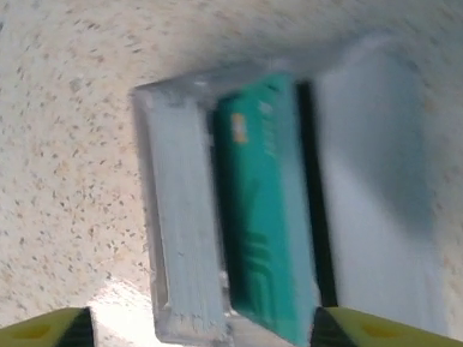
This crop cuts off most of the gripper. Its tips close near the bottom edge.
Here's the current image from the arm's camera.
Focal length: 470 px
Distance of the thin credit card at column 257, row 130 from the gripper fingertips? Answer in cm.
8.9 cm

